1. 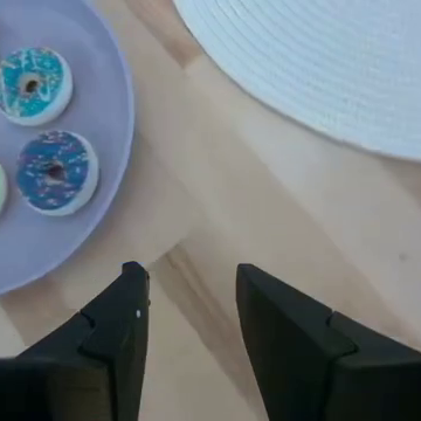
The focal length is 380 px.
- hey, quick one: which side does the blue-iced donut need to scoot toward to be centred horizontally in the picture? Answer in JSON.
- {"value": "right"}
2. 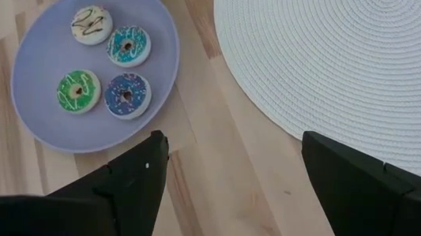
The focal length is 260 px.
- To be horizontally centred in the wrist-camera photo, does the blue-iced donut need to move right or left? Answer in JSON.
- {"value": "right"}
